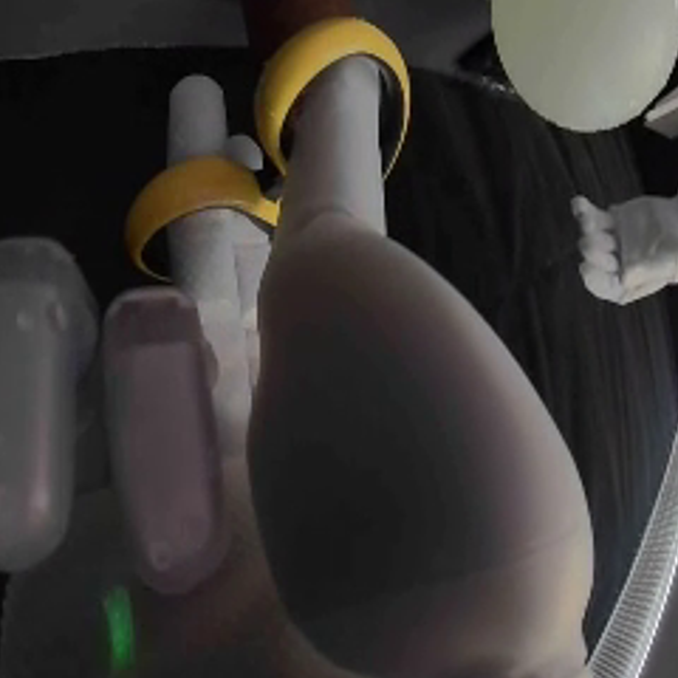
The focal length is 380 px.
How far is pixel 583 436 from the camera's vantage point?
1.259m

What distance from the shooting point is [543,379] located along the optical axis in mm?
1121

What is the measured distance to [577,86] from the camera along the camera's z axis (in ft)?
0.745

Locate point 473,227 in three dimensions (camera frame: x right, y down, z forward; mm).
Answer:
(366, -234, 973)

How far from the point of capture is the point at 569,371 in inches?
47.99

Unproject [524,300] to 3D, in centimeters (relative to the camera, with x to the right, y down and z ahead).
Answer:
(56.5, -8.0, 108.6)

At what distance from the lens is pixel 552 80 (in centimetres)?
23.7

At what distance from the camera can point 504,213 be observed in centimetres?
106.3

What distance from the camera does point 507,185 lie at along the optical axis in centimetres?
108.7

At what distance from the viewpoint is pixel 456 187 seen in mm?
946

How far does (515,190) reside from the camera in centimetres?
111.0

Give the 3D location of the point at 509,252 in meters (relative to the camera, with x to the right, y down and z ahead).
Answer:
(0.514, -0.194, 1.063)
